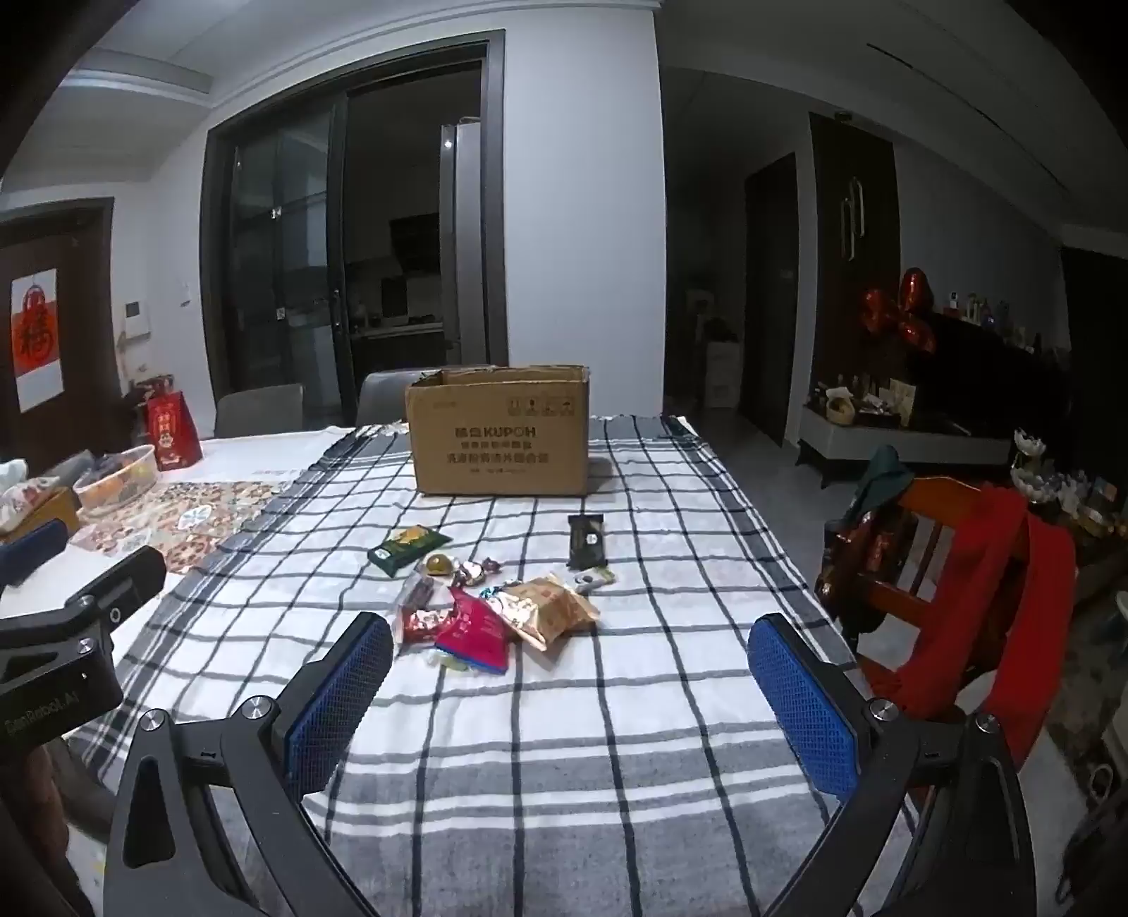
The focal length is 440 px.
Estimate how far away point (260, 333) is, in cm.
161.7
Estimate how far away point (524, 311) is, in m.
1.51
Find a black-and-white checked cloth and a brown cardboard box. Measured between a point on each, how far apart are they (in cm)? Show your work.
Black-and-white checked cloth: at (628, 772), depth ≈ 22.7 cm
Brown cardboard box: at (487, 431), depth ≈ 53.3 cm
Offset across the image ≈ 28.2 cm
Depth offset = 53.3 - 22.7 = 30.6 cm
Distance = √(offset across the image² + depth offset²) = √(28.2² + 30.6²) = 41.6 cm
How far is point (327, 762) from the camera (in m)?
0.06
